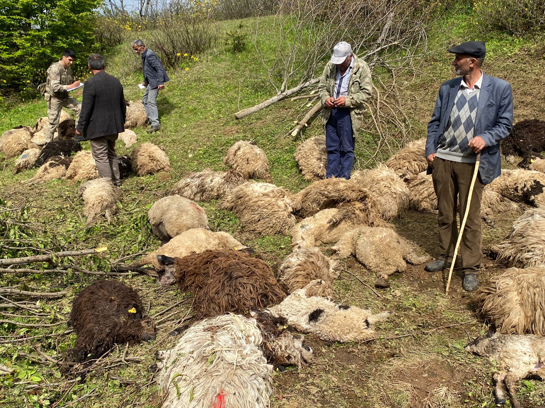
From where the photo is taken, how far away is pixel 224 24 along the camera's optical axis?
18.4 m

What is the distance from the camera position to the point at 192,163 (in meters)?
8.16

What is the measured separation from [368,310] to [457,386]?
1.04 meters

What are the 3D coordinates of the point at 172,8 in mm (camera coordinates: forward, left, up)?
(16453, 4426, 8693)

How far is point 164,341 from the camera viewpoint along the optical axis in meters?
3.47

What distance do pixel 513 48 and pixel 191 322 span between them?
453 inches

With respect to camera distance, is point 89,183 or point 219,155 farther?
point 219,155

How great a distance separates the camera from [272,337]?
3.25 meters

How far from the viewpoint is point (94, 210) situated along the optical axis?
5930mm

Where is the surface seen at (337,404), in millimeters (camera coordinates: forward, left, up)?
(2855, -497, -1550)

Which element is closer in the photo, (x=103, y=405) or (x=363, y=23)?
(x=103, y=405)

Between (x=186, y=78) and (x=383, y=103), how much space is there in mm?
7895

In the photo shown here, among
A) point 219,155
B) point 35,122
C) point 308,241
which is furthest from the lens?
point 35,122

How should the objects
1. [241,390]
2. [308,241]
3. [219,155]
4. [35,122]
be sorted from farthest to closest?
[35,122]
[219,155]
[308,241]
[241,390]

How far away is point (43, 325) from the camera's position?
11.8ft

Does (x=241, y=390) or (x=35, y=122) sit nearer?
(x=241, y=390)

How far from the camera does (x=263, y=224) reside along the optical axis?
216 inches

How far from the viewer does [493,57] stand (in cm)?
1038

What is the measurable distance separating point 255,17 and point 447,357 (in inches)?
791

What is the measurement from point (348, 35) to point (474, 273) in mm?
7804

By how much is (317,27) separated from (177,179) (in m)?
6.39

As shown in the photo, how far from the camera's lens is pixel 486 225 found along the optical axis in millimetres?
5262

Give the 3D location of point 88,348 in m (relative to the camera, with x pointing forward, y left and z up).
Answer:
(3.27, 1.62, -1.28)
